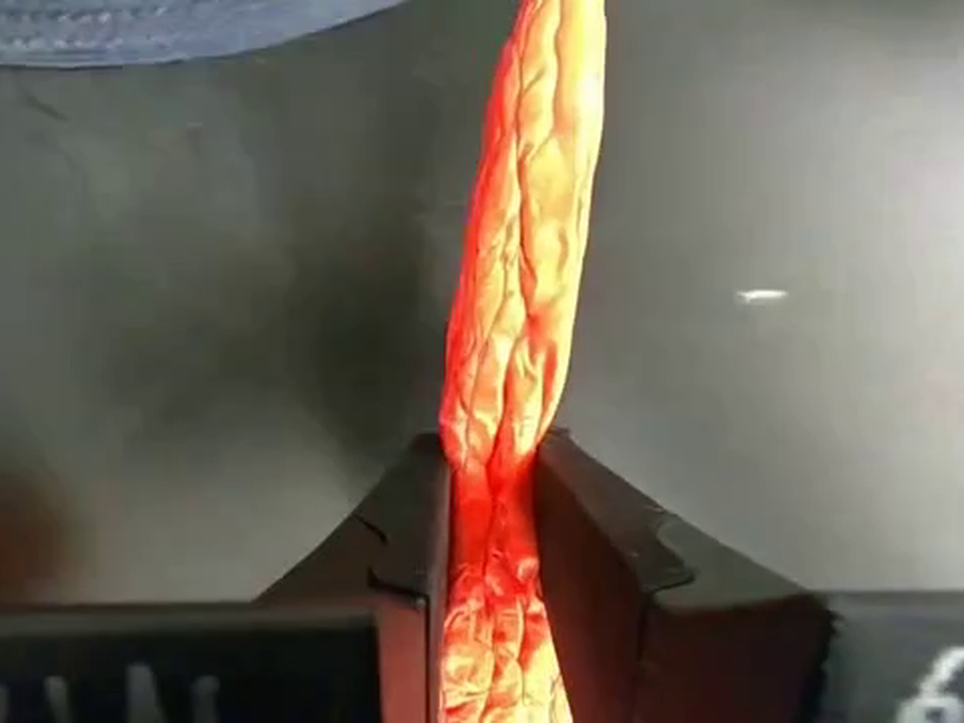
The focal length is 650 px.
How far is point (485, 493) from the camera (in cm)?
9.8
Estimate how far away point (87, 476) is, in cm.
15.6
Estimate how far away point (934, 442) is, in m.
0.20
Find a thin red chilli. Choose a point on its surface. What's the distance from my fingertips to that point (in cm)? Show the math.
Where the fingertips would meet: pixel (499, 467), depth ≈ 10.9 cm
Thin red chilli: pixel (517, 344), depth ≈ 10.0 cm
Ahead = object depth − fingertip depth = 10.0 − 10.9 = -0.9 cm
Right of the fingertips ≈ 0.2 cm
Down from the fingertips ≈ -2.0 cm
Distance = √(ahead² + right² + down²) = √((-0.9)² + 0.2² + (-2.0)²) = 2.2 cm
